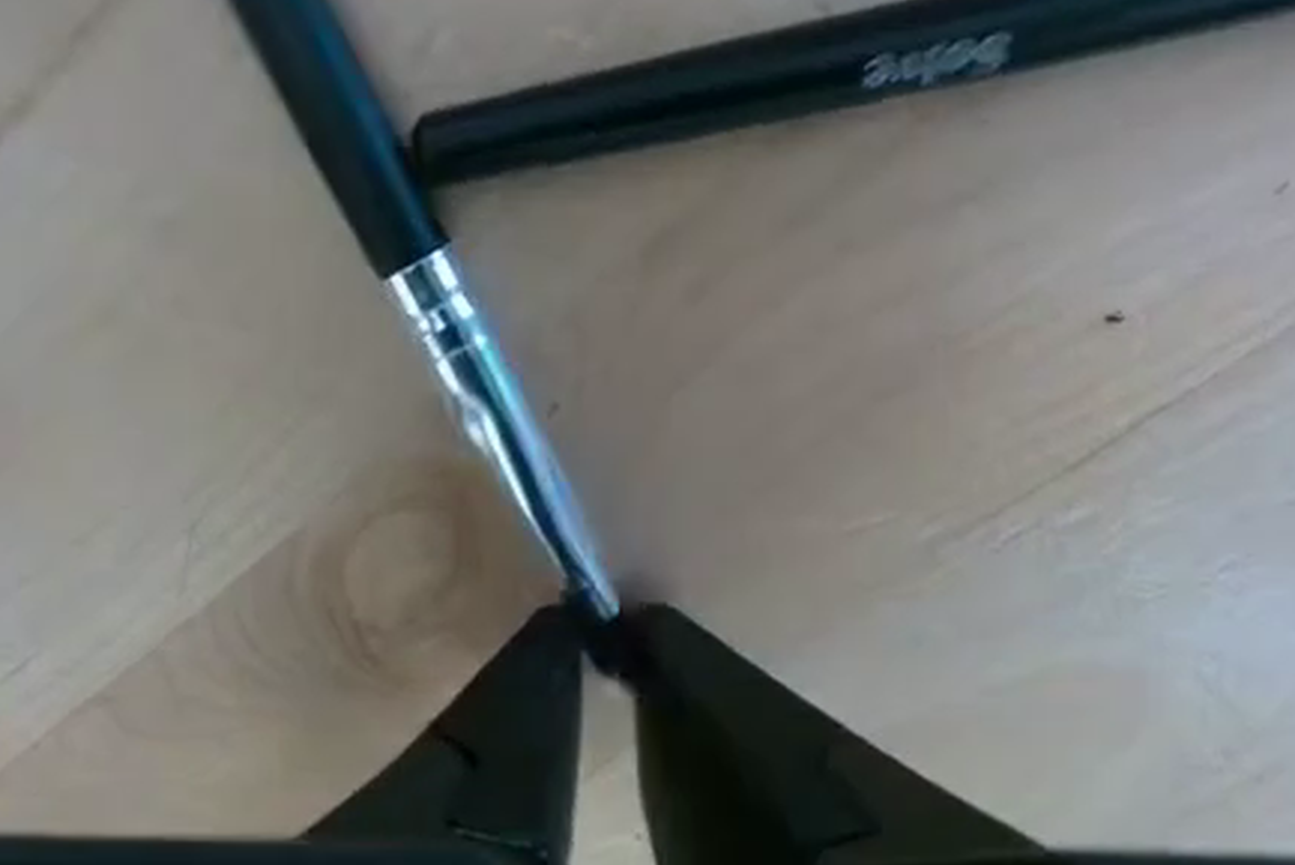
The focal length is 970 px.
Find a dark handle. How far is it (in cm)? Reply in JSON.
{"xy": [1054, 16], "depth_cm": 7.1}
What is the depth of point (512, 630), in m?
0.095
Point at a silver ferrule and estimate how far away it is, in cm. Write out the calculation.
Pixel: (488, 408)
Opposite edges: (416, 262), (593, 615)
Size in pixels = sqrt((593 - 416)^2 + (615 - 262)^2) = 395 px
Real size ≈ 3.7 cm
Distance = focal length * real size / size in pixels = 970 * 3.7 / 395 = 9.1 cm
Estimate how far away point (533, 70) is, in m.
0.077
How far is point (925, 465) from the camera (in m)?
0.085
